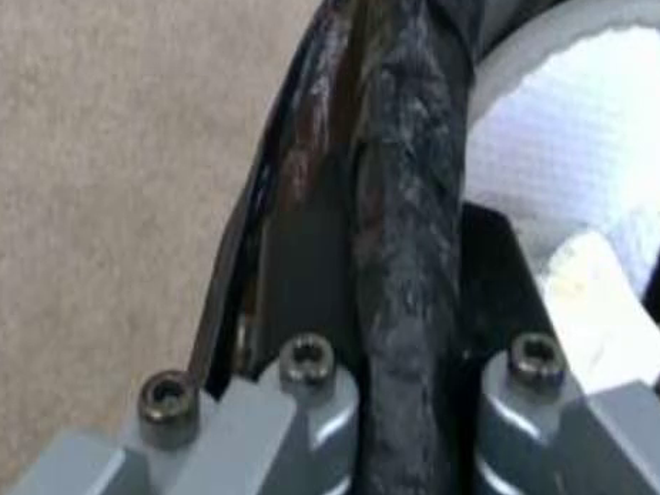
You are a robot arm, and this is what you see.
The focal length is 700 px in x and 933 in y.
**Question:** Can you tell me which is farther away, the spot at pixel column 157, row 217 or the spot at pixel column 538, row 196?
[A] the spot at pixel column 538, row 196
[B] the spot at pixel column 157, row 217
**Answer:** B

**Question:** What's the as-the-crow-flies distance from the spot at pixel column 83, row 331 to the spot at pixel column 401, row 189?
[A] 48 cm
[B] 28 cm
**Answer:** A

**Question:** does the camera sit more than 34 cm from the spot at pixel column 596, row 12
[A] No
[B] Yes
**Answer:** A

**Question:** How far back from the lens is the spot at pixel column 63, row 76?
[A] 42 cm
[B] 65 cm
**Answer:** B

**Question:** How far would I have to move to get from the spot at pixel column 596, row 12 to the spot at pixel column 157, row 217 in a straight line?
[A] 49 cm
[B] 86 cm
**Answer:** A

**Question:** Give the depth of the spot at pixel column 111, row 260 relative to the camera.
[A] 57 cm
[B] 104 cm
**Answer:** A

